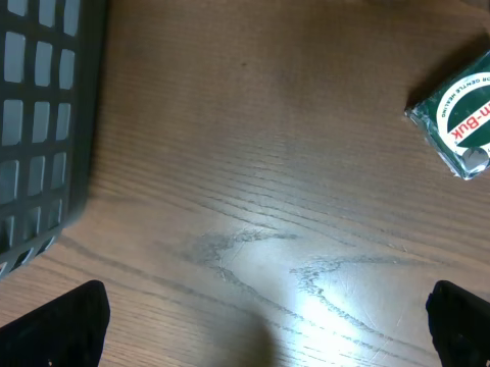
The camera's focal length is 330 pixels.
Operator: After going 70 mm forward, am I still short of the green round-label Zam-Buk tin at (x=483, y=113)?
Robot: Yes.
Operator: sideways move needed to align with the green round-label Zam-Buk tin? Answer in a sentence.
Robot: To line the gripper up with the green round-label Zam-Buk tin, it needs to move 143 mm to the right.
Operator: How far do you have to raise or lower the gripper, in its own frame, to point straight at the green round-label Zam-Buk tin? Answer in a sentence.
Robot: In the gripper's frame, the green round-label Zam-Buk tin sits relative to its pointing line, up or down, at 19 mm up.
